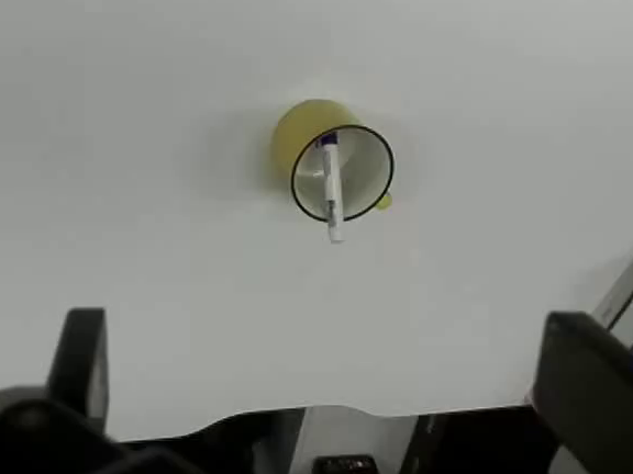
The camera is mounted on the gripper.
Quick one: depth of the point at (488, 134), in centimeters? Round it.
Approx. 87 centimeters.
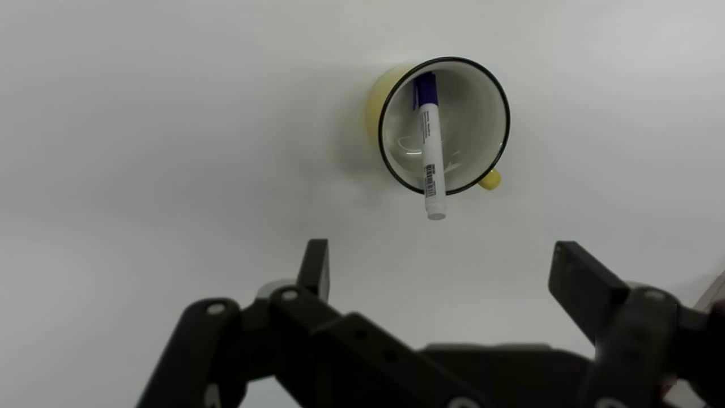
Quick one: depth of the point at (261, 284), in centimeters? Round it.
Approx. 40 centimeters.
